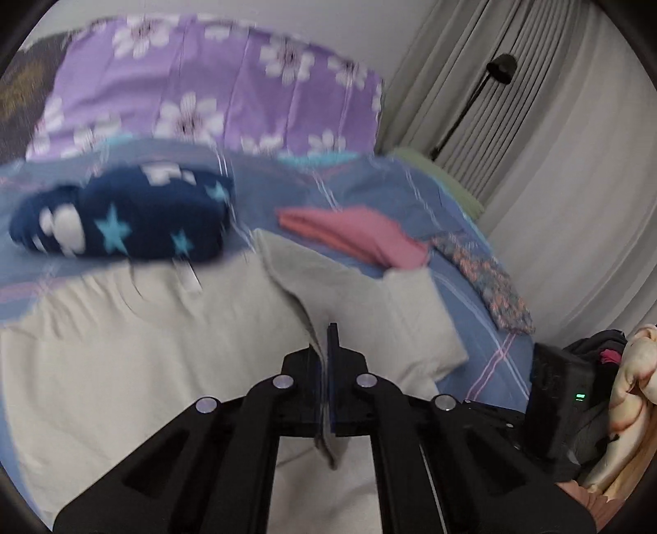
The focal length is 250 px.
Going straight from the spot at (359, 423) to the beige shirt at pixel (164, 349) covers 19.2 cm.
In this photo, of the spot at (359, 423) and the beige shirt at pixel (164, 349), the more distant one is the beige shirt at pixel (164, 349).
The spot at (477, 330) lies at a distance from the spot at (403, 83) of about 149.4 cm.
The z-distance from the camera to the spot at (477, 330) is 36.0 cm.
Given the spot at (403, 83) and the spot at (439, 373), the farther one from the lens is the spot at (403, 83).
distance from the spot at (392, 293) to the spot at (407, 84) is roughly 147.5 cm
